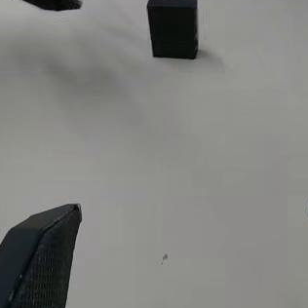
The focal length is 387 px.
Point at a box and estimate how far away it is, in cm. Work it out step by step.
Position in the image: (173, 27)
Edge pixels: (149, 27), (197, 27)
Apparent size = 197 - 149 = 48 px
Physical size ≈ 4.3 cm
Depth = focal length · physical size / apparent size = 387 · 4.3 / 48 = 34.7 cm
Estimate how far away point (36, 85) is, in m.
0.354
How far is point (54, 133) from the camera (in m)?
0.309
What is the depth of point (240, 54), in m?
0.367
